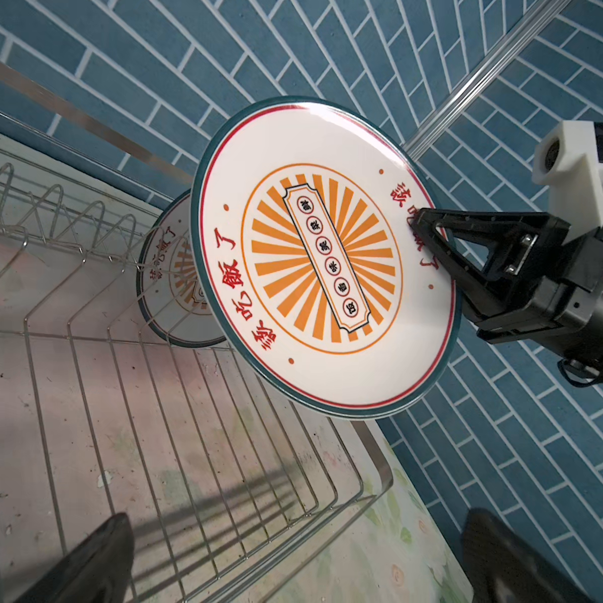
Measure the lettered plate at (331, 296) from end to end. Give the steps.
Physical span ≈ 17.2 cm
Edges: (277, 98), (363, 417)
Span in pixels = √((363 − 277)² + (417 − 98)²) = 330 px
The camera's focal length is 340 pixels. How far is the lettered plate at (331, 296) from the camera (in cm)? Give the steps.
Depth = focal length × physical span / span in pixels = 340 × 17.2 / 330 = 17.7 cm
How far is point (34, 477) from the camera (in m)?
0.22
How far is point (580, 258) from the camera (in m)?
0.17
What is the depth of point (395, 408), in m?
0.18
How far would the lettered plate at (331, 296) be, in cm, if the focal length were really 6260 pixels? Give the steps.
Depth = focal length × physical span / span in pixels = 6260 × 17.2 / 330 = 326.3 cm
